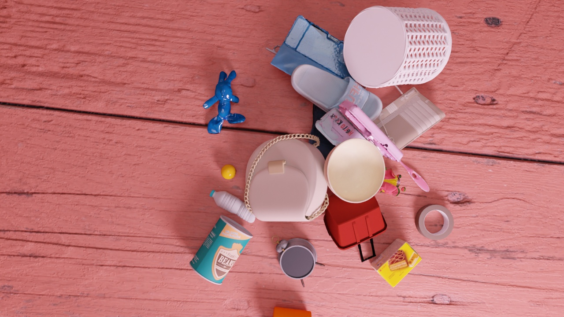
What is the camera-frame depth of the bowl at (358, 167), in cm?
96.2
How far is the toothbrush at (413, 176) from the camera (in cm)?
109.5
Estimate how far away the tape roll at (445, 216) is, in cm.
108.1
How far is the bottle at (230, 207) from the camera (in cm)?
107.2
